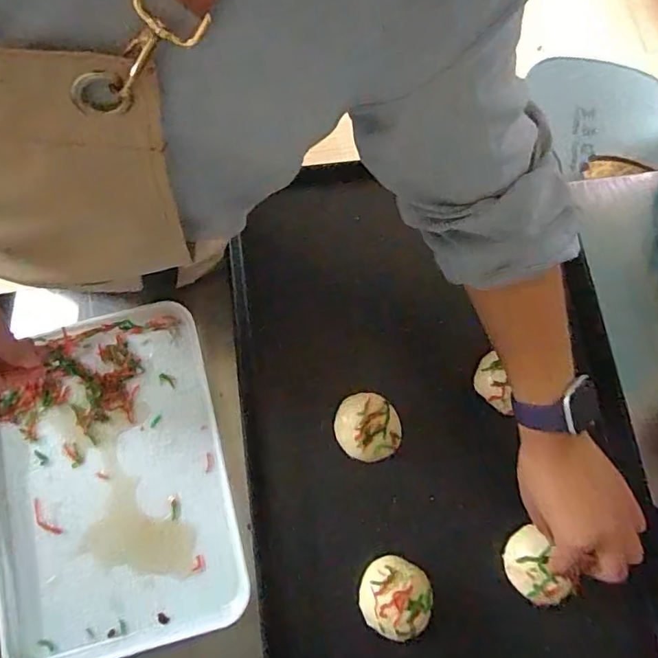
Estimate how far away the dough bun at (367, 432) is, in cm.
53.2
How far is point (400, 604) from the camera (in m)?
0.486
